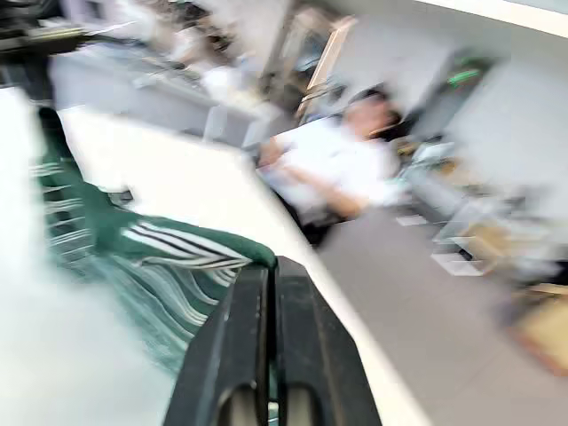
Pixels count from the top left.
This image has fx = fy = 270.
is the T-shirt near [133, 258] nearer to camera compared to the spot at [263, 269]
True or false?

False

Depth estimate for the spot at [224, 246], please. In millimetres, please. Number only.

95

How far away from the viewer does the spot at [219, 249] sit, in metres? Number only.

0.097

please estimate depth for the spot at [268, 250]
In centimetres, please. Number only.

9.1

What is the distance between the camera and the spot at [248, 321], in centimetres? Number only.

6.4

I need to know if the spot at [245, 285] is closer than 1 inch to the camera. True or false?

False

